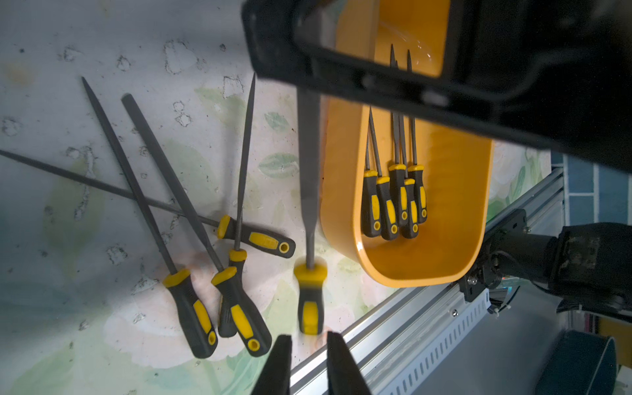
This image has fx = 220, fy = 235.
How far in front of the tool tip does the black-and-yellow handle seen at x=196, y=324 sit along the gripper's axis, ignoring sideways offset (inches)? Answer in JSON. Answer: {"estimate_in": 1.4}
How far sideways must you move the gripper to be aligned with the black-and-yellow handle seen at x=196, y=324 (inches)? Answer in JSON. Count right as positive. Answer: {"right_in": -2.9}
